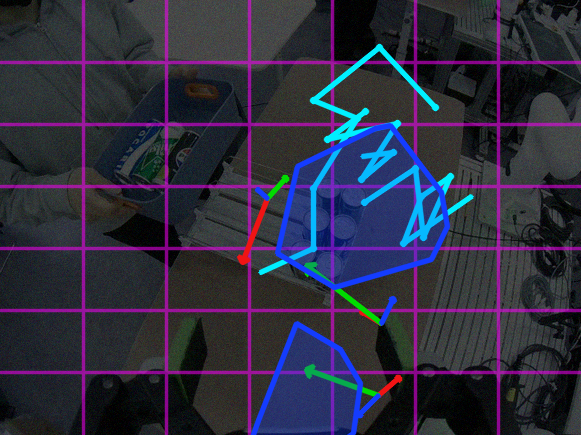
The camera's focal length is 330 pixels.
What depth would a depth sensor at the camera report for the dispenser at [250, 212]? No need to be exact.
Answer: Roughly 79 centimetres
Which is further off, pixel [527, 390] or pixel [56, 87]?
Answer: Pixel [527, 390]
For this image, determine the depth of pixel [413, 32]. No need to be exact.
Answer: Roughly 250 centimetres
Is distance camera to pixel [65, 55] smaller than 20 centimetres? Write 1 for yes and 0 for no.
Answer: 0
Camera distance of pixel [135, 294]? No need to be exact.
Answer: Roughly 161 centimetres
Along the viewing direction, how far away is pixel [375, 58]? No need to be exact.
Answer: Roughly 237 centimetres
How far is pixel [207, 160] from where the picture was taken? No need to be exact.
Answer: Roughly 58 centimetres
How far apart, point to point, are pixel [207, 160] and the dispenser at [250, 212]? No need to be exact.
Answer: Roughly 23 centimetres
